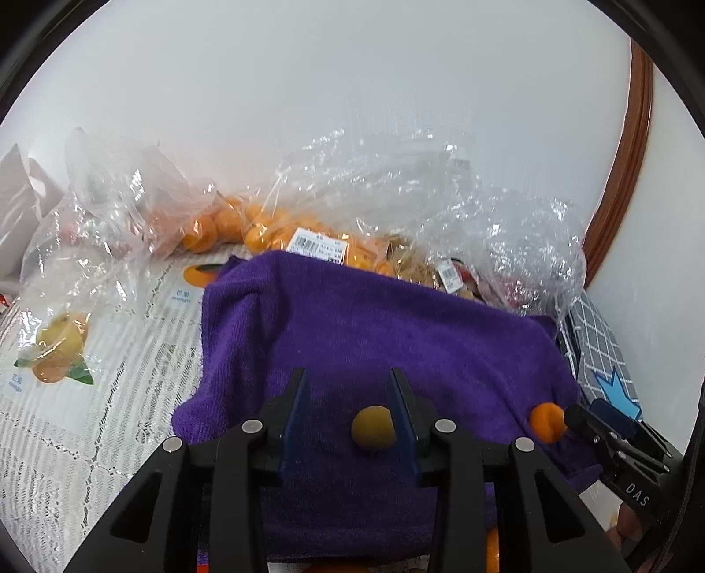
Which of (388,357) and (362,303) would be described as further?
(362,303)

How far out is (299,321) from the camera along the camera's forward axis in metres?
0.21

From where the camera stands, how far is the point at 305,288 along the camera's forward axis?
22.5cm

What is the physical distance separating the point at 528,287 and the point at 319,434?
336 mm

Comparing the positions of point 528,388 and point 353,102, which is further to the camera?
point 353,102

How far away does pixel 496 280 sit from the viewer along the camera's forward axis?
328mm

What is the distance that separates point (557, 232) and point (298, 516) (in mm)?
384

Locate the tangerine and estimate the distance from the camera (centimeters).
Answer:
[547,422], 17.0 centimeters

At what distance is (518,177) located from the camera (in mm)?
369

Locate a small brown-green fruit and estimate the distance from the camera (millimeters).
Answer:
(372, 426), 138 millimeters

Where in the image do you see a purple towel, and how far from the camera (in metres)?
(397, 344), 0.229 metres

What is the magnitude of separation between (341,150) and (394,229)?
0.12 meters

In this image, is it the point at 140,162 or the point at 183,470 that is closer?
the point at 183,470

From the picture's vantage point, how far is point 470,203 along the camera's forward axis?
32.0 cm

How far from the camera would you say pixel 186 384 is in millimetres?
143

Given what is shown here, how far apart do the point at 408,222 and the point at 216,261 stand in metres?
0.23

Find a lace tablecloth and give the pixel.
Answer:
(66, 441)

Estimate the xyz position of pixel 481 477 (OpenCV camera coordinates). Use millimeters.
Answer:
(34, 44, 53)

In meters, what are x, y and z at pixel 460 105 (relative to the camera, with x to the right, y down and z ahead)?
(0.162, -0.289, 0.287)

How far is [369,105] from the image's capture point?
280 mm

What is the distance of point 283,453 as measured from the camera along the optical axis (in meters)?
0.07
